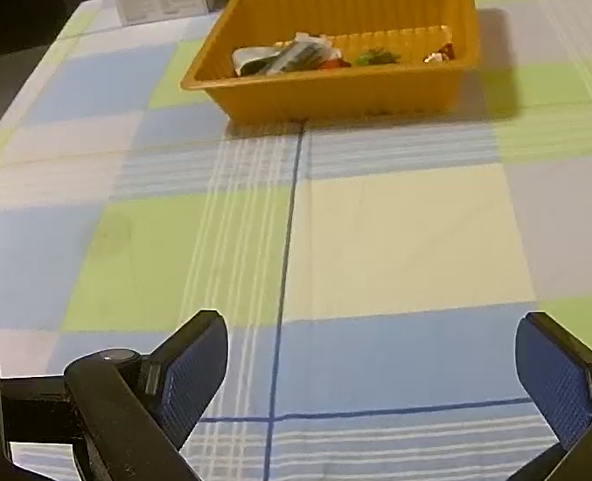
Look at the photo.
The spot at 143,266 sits fifty-two centimetres from the camera.
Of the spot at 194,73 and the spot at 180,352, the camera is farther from the spot at 194,73.
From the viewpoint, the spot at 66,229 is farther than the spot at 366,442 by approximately twenty centimetres.
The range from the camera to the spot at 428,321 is forty-two centimetres.
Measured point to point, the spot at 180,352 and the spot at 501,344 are thirty-three centimetres apart.
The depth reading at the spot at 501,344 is thirty-nine centimetres.
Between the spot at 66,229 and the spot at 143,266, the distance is eleven centimetres.
